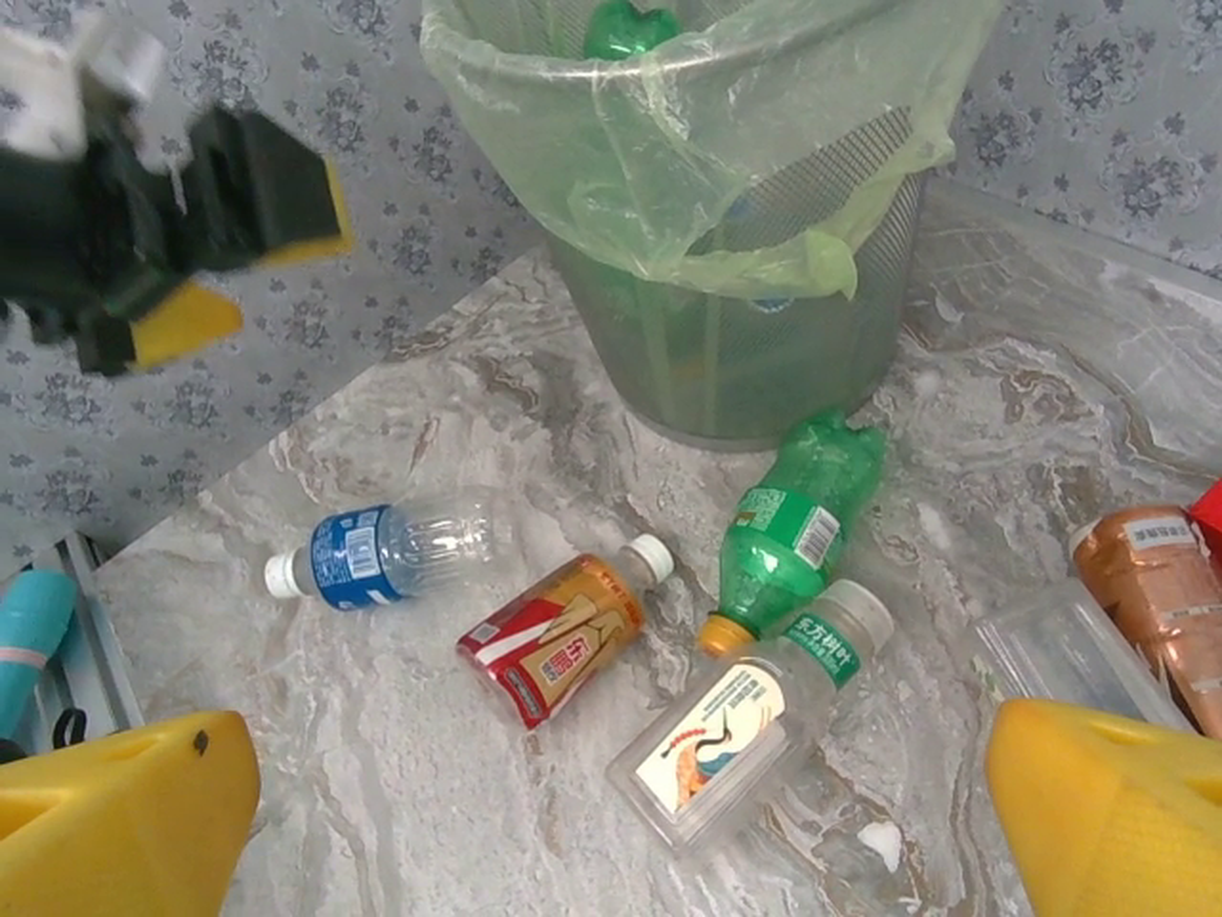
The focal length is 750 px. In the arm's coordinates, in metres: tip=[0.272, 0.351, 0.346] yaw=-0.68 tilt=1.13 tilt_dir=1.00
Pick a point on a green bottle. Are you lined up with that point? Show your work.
Green bottle: at (783, 545)
Going straight down, the gripper lands: below the picture
Gap right in the picture ~ 0.033 m
Gap up in the picture ~ 0.181 m
Picture right, in the arm's axes = (cos(yaw), sin(yaw)) = (cos(-0.68), sin(-0.68)) = (0.778, -0.629)
Picture up, in the arm's axes = (-sin(yaw), cos(yaw)) = (0.629, 0.778)
Move = gap right * picture right + gap up * picture up = 0.033 * (0.778, -0.629) + 0.181 * (0.629, 0.778) = (0.140, 0.120) m
New position = tip + move = (0.272, 0.351) + (0.140, 0.120) = (0.412, 0.471) m
Length of the move = sqrt(0.140**2 + 0.120**2) = 0.184 m
Lined up (within 0.02 m)? 0.184 >= 0.02, so no
